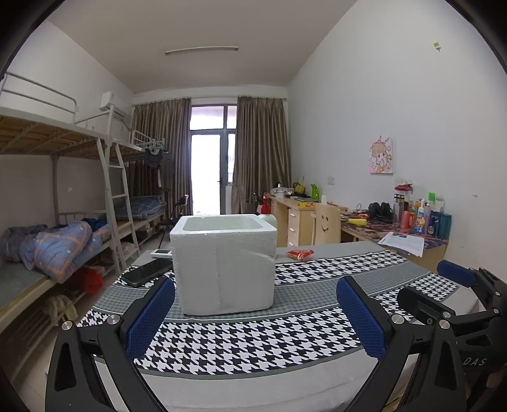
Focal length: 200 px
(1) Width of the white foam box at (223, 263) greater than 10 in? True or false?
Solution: False.
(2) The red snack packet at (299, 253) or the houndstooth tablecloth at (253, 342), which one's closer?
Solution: The houndstooth tablecloth.
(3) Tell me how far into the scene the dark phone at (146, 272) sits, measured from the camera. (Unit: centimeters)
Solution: 46.1 cm.
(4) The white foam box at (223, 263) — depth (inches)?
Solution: 12.3 in.
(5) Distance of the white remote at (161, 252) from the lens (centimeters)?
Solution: 59.3 cm.
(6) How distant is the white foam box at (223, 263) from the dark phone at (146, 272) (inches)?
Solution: 11.6 in.
